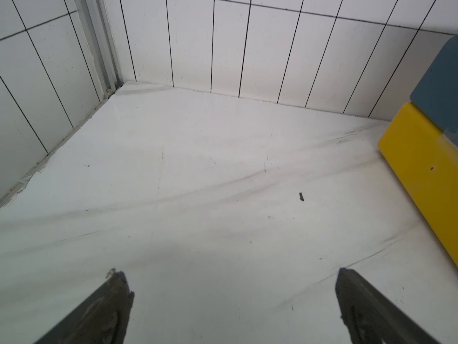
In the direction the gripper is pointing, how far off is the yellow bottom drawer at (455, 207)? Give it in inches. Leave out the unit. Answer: 4.1
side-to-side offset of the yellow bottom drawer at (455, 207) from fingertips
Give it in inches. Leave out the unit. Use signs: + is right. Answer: 8.8
